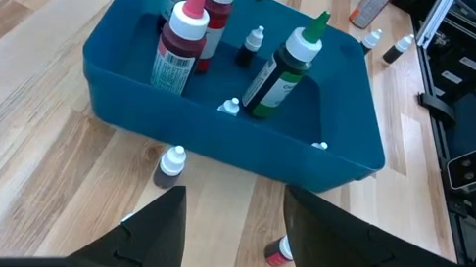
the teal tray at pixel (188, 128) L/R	left
